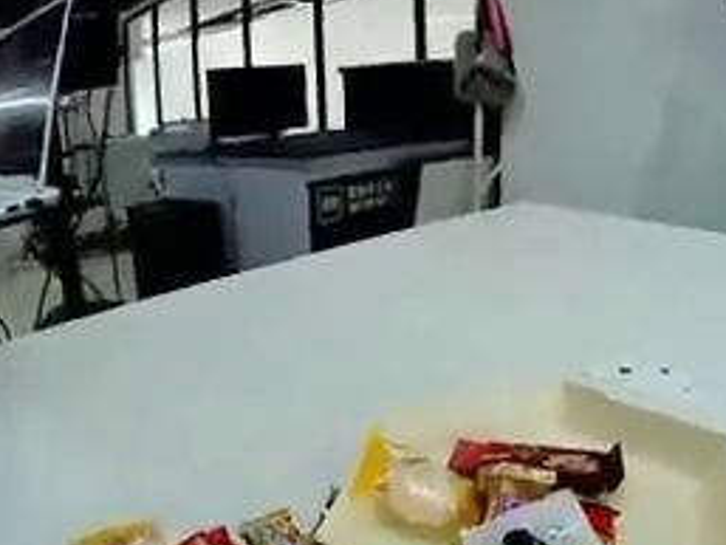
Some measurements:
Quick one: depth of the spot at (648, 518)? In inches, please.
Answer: 10.3 inches
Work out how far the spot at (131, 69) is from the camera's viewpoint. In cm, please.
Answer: 540.2 centimetres
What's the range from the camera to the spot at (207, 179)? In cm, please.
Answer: 260.2 centimetres
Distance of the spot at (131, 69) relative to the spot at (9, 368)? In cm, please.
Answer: 572.0 centimetres
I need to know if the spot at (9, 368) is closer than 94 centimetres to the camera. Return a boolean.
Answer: true
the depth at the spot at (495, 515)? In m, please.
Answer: 0.248 metres
